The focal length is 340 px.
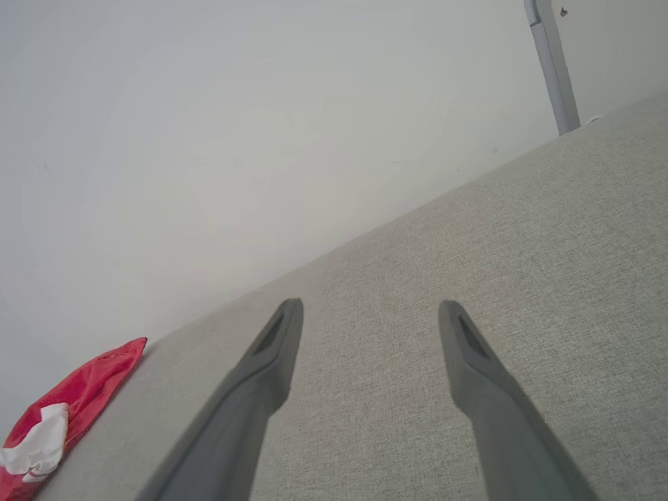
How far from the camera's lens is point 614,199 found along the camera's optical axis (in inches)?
9.39

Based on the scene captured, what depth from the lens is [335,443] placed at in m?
0.228

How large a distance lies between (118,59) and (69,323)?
0.592 meters

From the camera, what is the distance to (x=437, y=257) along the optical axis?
0.306 metres

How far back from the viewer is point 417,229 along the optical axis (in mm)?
369

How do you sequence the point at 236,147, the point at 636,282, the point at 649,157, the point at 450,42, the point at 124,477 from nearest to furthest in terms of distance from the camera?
the point at 636,282, the point at 649,157, the point at 124,477, the point at 450,42, the point at 236,147

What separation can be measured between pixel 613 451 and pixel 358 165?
0.489m

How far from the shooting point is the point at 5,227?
68.1 centimetres

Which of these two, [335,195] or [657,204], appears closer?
[657,204]

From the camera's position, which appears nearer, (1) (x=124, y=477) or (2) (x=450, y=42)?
(1) (x=124, y=477)

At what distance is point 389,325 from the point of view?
0.274m

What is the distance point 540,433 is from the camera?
0.062 meters

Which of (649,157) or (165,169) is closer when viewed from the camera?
(649,157)

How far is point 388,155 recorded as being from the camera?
55.3cm

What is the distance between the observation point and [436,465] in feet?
0.598

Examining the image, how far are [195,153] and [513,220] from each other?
49.5 centimetres

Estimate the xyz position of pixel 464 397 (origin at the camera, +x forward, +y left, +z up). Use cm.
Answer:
(8.1, -3.2, -3.6)

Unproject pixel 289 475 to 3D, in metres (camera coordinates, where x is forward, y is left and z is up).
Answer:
(0.231, 0.030, -0.150)

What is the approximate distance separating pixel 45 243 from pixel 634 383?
34.83 inches

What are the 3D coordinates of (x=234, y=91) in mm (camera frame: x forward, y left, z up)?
(522, 148, 236)

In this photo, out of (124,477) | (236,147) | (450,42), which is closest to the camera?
(124,477)

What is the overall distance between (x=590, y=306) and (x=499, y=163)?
410mm

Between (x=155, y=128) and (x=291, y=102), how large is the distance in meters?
0.219
